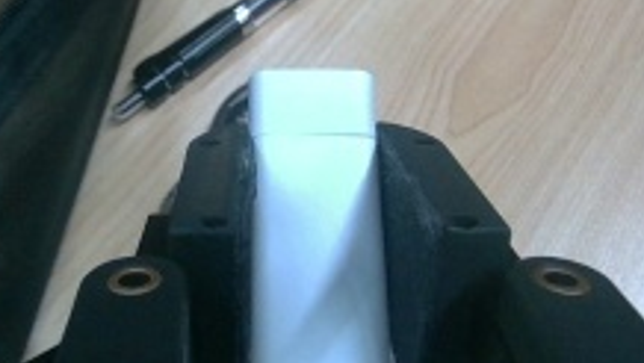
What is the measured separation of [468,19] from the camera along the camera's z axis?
0.242 m

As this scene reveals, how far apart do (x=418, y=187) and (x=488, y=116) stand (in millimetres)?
143

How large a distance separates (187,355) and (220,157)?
38mm

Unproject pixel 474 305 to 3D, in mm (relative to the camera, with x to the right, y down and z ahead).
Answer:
(18, 15, 80)

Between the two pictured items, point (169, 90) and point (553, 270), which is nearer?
point (553, 270)

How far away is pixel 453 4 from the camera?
0.803 ft

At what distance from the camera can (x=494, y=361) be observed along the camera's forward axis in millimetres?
79

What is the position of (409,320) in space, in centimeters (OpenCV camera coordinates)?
(1.1, 1.8, 8.7)

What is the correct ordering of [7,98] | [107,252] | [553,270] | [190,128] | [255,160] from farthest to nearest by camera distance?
[190,128], [107,252], [7,98], [255,160], [553,270]

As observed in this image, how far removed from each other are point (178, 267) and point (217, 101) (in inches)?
5.84

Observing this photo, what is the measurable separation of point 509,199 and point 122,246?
120 mm

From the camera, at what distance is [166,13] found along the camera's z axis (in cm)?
23.6

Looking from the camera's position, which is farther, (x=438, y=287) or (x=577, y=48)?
(x=577, y=48)

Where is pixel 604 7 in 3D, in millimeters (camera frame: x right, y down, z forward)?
(104, -65, 248)

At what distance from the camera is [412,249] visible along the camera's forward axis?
0.086 m

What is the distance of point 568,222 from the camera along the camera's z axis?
0.205 metres

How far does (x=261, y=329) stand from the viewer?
9.1 cm

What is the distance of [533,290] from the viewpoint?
0.074 m

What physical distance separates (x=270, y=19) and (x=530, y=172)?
105 millimetres

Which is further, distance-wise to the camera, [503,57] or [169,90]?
[503,57]

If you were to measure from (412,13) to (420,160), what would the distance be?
0.526 ft

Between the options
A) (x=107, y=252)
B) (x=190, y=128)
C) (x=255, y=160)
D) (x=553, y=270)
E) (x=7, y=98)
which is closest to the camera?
(x=553, y=270)

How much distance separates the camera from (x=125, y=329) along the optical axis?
0.065 meters
